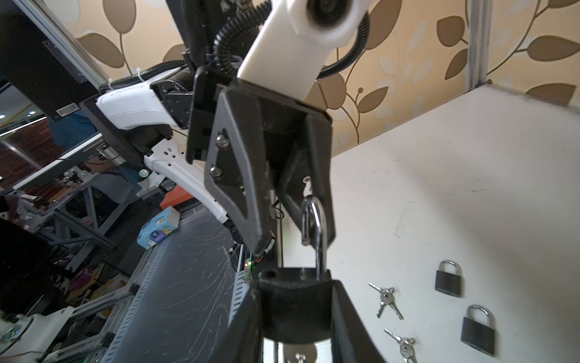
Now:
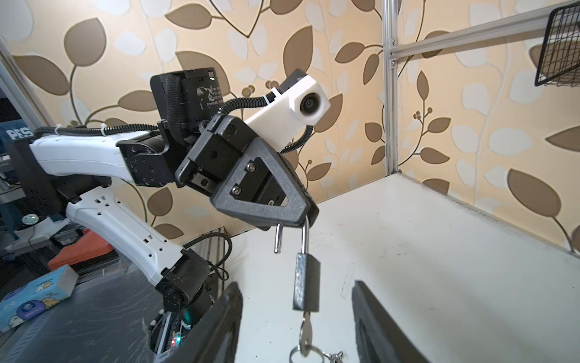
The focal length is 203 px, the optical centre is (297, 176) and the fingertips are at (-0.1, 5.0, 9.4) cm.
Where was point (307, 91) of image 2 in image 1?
out of view
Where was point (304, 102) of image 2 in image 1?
[314, 5]
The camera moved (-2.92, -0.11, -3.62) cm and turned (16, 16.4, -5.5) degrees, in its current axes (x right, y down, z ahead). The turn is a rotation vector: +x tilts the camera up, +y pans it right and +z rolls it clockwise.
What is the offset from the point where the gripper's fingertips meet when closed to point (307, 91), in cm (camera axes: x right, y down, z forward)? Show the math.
In image 1: out of view, so can't triangulate
Depth ≈ 18.3 cm
Right of the camera ≈ 0.9 cm
Down from the camera ≈ -7.1 cm
Offset = (right, down, depth) - fingertips = (0.9, -7.1, 18.3) - (-0.1, 5.0, 9.4) = (1.0, -12.1, 8.9) cm
Between the fingers? no
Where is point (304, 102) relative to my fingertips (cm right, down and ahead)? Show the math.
In image 1: (314, 5)
Lens distortion: small
With the camera's turn undone = (314, 5) rotated by (-16, -16.4, 5.5) degrees = (269, 84)
Disparity in x = 269 - 304 = -35 px
Pixels from centre = 269 - 297 = -28 px
Depth = (focal length × move right - pixels from centre × move ahead) / disparity = (203 × (-2.92) - (-28) × (-3.62)) / (-35) = (-592.76 - 101.36) / (-35) = -694.12 / (-35) = 19.8 cm
Right of the camera ≈ 0.7 cm
Down from the camera ≈ -6.7 cm
Offset = (right, down, depth) - fingertips = (0.7, -6.7, 19.8) - (-0.1, 5.0, 9.4) = (0.8, -11.7, 10.4) cm
Between the fingers? no
